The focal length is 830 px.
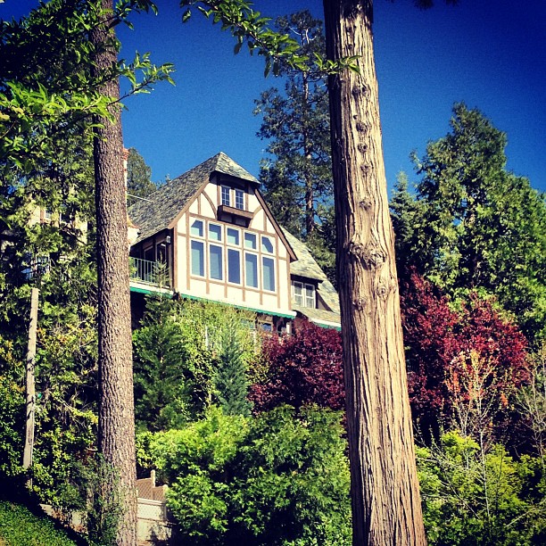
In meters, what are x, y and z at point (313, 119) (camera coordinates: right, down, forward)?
(2.75, -10.41, 56.25)

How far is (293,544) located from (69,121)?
874 cm

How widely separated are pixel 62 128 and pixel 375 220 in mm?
7166

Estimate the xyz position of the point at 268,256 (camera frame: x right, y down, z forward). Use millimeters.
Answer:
(-206, -693, 34938)

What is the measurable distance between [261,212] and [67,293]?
1312 cm

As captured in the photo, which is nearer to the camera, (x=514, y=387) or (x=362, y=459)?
(x=362, y=459)

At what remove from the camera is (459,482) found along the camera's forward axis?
636 inches

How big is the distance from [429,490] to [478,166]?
2036 centimetres

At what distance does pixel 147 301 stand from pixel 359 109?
826 inches

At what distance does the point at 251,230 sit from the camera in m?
34.5

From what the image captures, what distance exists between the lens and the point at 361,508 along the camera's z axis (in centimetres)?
621

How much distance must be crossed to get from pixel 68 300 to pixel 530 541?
1475 cm

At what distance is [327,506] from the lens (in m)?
16.0

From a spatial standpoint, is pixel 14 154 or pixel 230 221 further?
pixel 230 221

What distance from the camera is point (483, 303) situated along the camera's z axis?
28188 millimetres

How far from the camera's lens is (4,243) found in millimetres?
24766

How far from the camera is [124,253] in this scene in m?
14.7

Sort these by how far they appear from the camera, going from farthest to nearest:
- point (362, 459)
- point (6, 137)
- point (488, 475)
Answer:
point (488, 475) → point (6, 137) → point (362, 459)

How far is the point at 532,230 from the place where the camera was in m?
35.1

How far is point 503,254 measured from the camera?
109ft

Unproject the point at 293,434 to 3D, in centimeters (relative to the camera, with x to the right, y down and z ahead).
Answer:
(41, 318, 1641)

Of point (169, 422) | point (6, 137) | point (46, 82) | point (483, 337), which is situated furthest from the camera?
point (483, 337)
